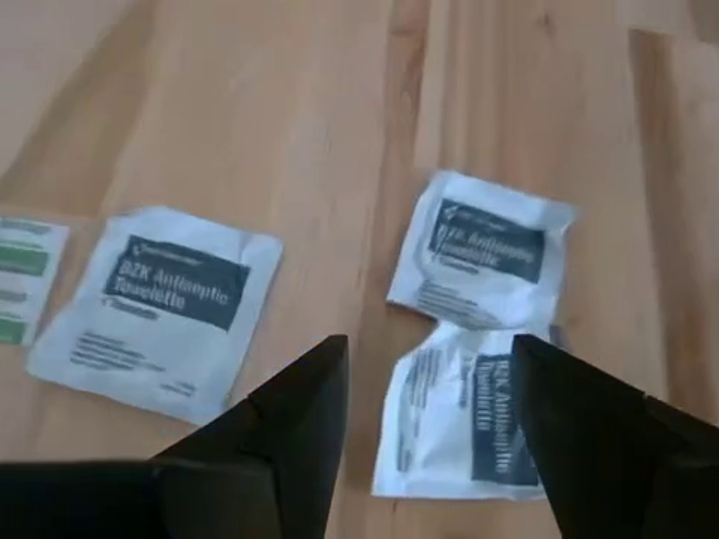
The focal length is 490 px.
How far away along the pointing direction is the small silvery-white sachet at column 144, row 343 from the gripper fingertips?
1.9 centimetres
distance left right from fingers to the small silvery-white sachet at column 144, row 343?
Options: left by 7.7 centimetres | right by 7.7 centimetres
left by 7.7 centimetres
